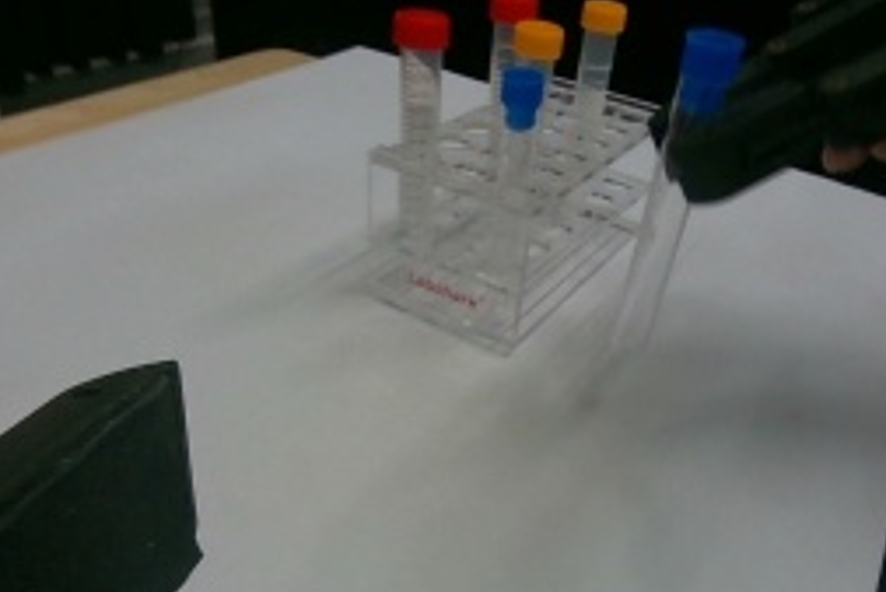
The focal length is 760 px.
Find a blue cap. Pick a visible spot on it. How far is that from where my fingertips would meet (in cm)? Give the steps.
Where the fingertips would meet: pixel (556, 409), depth ≈ 11.2 cm
Blue cap: pixel (712, 43), depth ≈ 21.2 cm
Ahead = object depth − fingertip depth = 21.2 − 11.2 = 10.0 cm
Right of the fingertips ≈ 5.3 cm
Down from the fingertips ≈ -9.6 cm
Straight-line distance = √(ahead² + right² + down²) = √(10.0² + 5.3² + (-9.6)²) = 14.8 cm
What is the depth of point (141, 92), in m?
0.595
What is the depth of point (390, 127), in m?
0.540
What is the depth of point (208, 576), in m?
0.231
